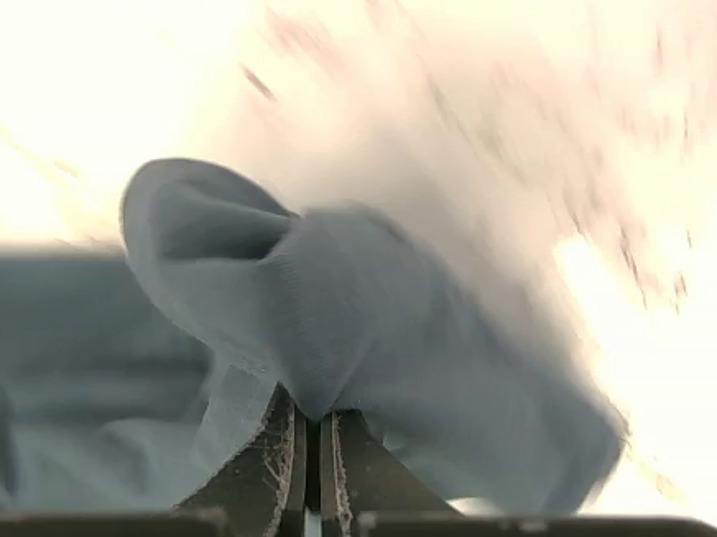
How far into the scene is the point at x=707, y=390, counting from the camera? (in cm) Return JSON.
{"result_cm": 30.0}

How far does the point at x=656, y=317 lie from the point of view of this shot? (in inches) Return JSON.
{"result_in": 11.9}

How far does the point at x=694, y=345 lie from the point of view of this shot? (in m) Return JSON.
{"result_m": 0.299}

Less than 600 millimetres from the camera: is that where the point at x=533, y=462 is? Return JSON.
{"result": true}

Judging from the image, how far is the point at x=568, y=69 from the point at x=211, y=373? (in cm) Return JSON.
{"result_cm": 23.5}

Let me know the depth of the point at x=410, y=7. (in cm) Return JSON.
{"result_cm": 31.7}

